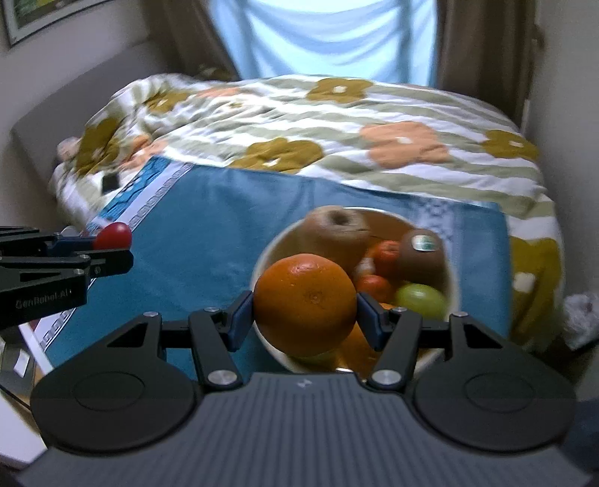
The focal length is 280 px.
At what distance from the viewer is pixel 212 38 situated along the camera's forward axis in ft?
4.638

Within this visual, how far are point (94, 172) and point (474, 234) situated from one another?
1.301 metres

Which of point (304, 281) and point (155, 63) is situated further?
point (155, 63)

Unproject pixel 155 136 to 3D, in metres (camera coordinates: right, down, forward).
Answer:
(-0.668, -0.426, 1.094)

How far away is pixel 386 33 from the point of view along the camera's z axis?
47.51 inches

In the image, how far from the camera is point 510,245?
0.958ft

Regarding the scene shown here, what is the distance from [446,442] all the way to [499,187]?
0.791m

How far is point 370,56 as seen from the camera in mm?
1340

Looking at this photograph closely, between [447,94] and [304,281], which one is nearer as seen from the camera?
[304,281]

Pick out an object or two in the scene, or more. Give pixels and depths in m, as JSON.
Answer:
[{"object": "brownish apple", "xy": [335, 232], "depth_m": 0.264}, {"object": "green grape-like fruit", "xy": [421, 300], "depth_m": 0.220}, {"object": "round orange", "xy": [305, 304], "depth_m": 0.111}, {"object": "sticker", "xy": [423, 243], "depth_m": 0.247}, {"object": "white bowl", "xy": [451, 277], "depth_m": 0.250}]

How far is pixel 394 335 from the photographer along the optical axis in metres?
0.079

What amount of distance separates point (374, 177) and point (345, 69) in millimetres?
1071

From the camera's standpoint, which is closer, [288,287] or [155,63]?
[288,287]

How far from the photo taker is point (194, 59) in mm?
1579

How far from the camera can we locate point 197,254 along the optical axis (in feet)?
1.169

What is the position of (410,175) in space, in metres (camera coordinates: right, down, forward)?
(0.299, -0.150, 0.725)

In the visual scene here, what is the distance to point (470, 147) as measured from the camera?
77.7cm

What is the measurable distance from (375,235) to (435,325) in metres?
0.245
